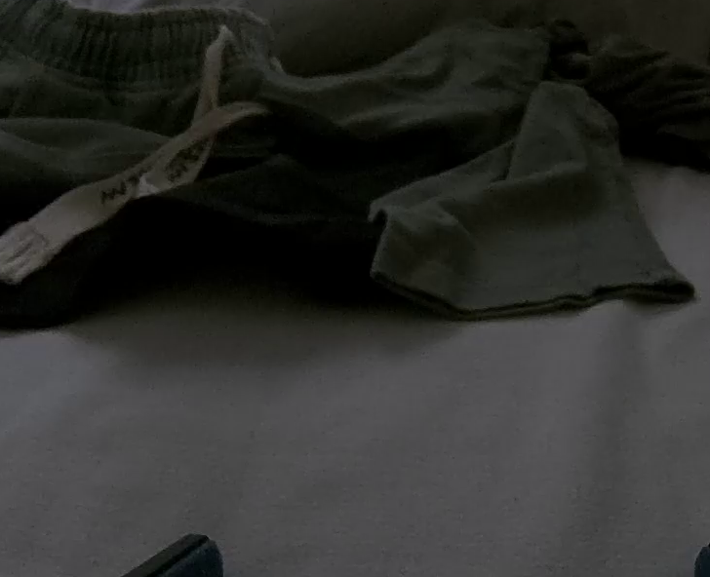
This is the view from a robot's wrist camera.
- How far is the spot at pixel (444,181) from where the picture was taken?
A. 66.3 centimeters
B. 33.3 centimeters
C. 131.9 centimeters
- B
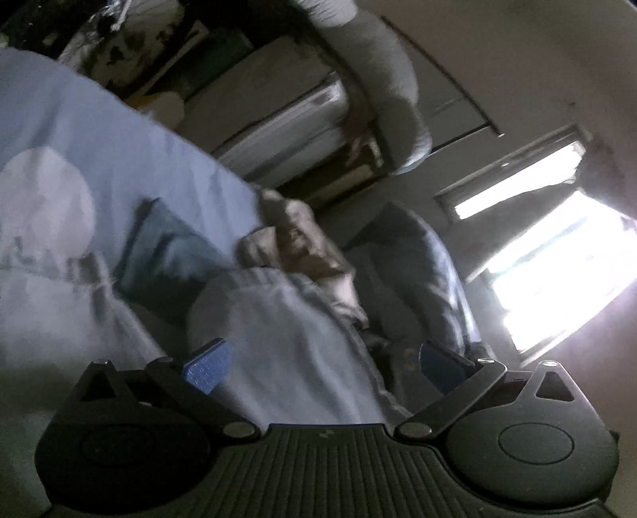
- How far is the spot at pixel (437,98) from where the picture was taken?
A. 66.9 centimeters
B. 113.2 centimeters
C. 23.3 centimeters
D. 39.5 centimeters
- B
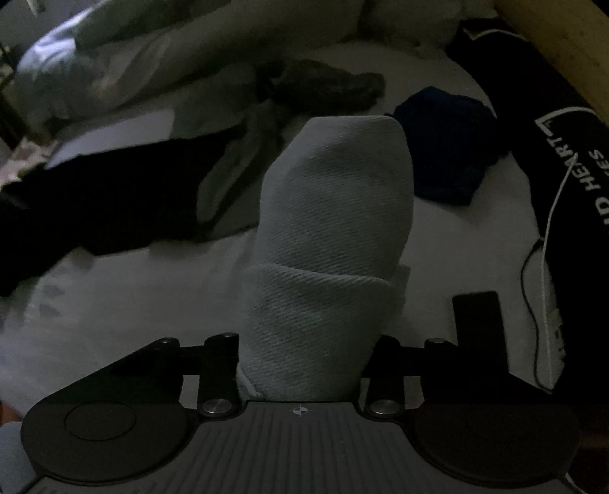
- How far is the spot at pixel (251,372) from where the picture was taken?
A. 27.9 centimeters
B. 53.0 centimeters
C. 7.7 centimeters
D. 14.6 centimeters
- C
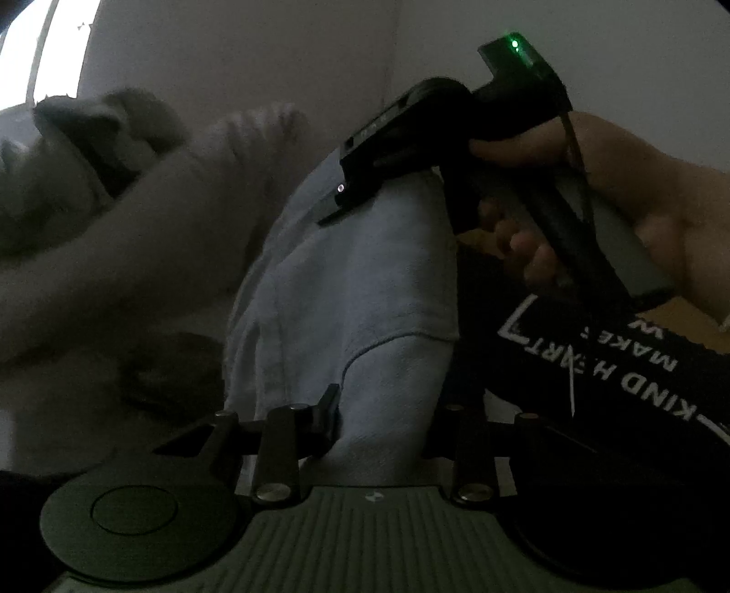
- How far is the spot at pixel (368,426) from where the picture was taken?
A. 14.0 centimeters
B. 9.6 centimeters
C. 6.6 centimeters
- B
